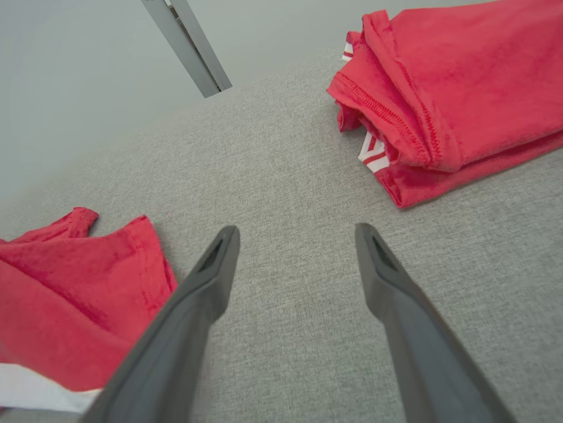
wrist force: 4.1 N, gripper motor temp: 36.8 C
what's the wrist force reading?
4.1 N
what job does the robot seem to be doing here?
Handling or folding clothes
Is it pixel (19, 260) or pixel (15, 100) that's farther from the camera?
pixel (15, 100)
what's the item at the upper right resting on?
The folded red item is on the grey surface.
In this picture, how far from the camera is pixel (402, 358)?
approx. 6.7 cm
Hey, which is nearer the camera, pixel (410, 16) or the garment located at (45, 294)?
the garment located at (45, 294)
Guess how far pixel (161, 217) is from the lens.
approx. 24.8 cm
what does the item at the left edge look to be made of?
Fabric
